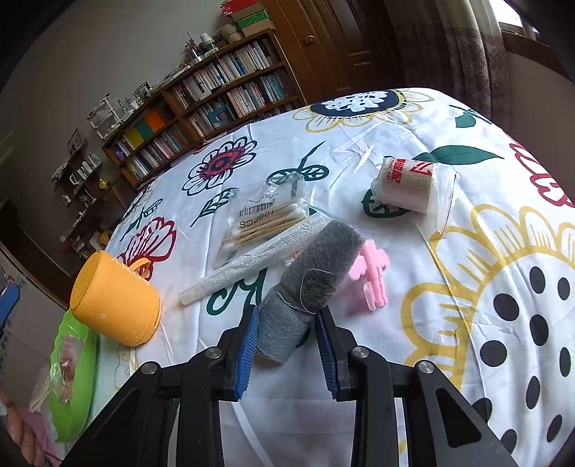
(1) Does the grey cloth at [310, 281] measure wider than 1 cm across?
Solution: Yes.
